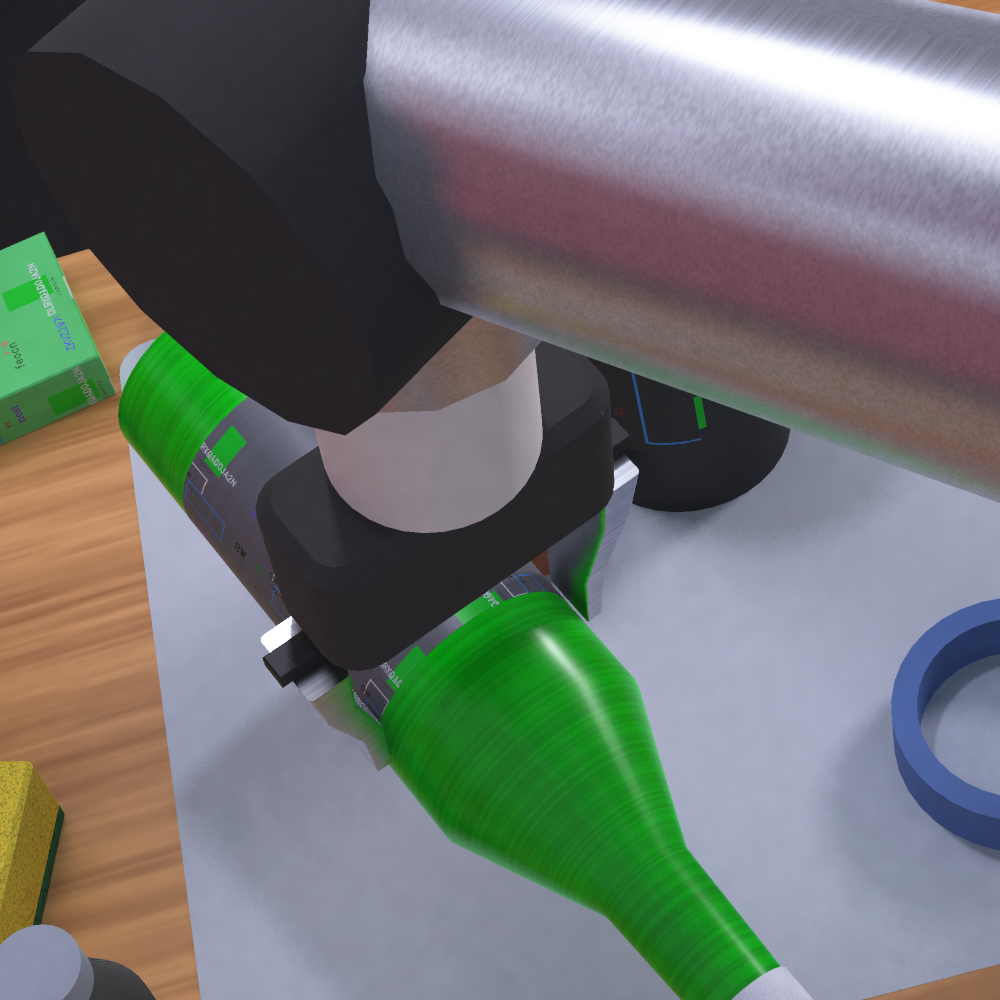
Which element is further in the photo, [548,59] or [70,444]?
[70,444]

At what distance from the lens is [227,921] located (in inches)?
35.73

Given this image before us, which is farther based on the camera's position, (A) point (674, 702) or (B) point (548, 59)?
(A) point (674, 702)

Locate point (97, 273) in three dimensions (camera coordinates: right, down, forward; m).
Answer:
(-0.187, -0.105, 1.120)

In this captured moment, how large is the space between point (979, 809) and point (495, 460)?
329 mm

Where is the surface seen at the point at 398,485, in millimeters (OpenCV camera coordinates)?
(-25, -4, 598)

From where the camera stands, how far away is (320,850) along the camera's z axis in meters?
0.919

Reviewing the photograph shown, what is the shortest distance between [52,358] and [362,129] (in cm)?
62.6

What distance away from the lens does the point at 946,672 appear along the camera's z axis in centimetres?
91.1

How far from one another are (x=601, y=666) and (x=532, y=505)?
0.096 meters

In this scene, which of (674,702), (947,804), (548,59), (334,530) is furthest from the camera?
(674,702)

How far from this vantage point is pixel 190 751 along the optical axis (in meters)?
0.955

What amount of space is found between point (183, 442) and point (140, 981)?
0.574ft

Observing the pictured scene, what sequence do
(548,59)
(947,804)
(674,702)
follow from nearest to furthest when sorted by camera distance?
(548,59)
(947,804)
(674,702)

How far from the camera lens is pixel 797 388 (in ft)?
1.306

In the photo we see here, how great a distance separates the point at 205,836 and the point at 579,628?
251mm

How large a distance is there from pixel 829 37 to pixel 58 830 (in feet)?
2.047

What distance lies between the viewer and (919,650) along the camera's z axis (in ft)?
2.941

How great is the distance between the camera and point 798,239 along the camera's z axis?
38.5 cm

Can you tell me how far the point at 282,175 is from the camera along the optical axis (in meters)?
0.445

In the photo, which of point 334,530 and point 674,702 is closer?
point 334,530

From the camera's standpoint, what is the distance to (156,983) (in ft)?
2.945

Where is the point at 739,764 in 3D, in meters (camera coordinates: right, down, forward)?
(0.090, 0.100, 0.909)
